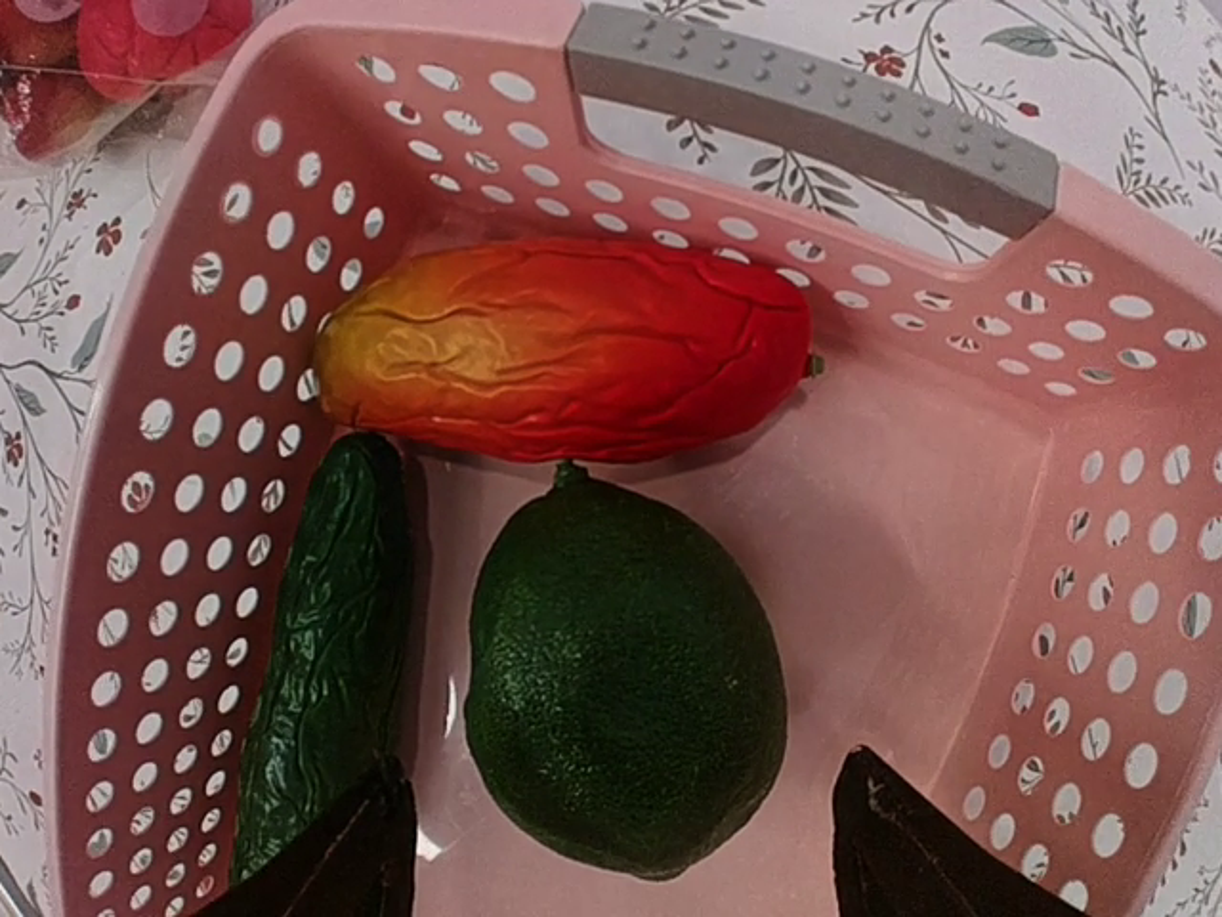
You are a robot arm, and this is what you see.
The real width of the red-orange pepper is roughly 0.043 m.
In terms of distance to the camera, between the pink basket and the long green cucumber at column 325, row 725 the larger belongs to the pink basket.
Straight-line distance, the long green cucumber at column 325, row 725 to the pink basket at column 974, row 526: 0.168 m.
